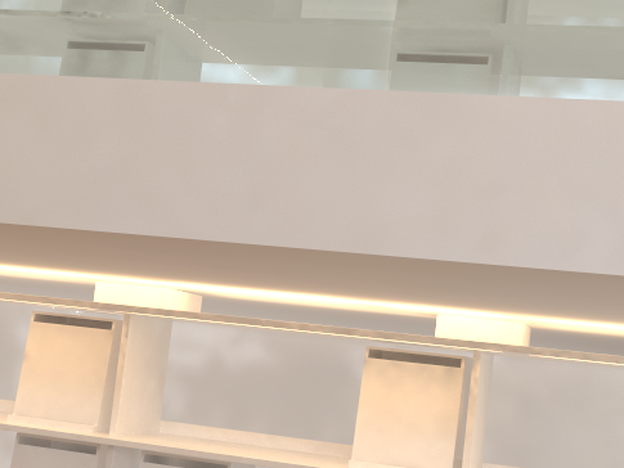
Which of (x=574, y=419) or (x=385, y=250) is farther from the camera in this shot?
(x=574, y=419)

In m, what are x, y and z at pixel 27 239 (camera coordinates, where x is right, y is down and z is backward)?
(-0.48, 0.01, -1.92)

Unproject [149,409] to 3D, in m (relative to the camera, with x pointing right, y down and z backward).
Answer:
(-0.44, 0.48, -3.09)

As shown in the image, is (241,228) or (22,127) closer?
(241,228)

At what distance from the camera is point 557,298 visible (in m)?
1.92

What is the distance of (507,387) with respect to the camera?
669 centimetres

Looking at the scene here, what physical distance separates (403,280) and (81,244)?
0.54m

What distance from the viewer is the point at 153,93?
1625 millimetres

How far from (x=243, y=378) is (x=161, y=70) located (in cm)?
548

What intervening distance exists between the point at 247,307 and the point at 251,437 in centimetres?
74

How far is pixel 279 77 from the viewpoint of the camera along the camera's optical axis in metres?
1.70

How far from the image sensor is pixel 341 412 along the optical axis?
6921 millimetres

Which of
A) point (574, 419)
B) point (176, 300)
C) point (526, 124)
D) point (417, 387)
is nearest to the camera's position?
point (526, 124)

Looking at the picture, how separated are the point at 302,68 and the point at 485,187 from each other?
0.36 metres

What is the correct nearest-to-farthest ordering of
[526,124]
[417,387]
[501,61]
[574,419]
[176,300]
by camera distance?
[526,124] → [501,61] → [417,387] → [176,300] → [574,419]

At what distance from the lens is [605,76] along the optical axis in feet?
5.17

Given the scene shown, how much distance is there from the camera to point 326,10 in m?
1.69

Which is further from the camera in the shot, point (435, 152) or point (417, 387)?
point (417, 387)

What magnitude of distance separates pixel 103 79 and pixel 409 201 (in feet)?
1.59

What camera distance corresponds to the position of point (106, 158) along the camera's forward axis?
1.63 meters

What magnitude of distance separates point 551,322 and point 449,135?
1217mm

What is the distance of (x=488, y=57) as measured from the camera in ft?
5.32

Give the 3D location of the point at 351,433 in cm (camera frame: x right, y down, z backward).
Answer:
(24, 121, -689)
